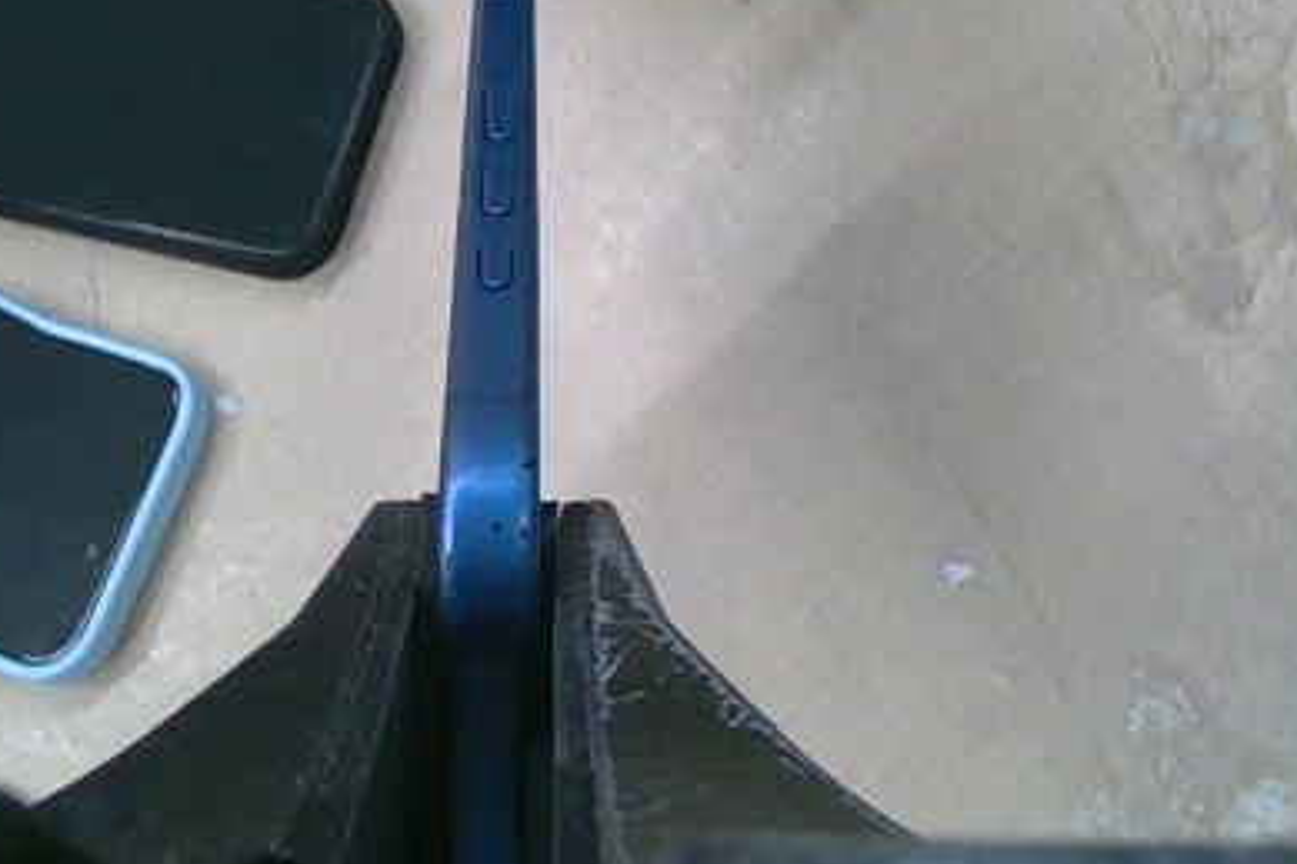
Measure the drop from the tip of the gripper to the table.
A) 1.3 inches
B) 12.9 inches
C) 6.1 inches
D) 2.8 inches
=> C)
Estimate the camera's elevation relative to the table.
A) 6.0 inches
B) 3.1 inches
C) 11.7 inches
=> C)
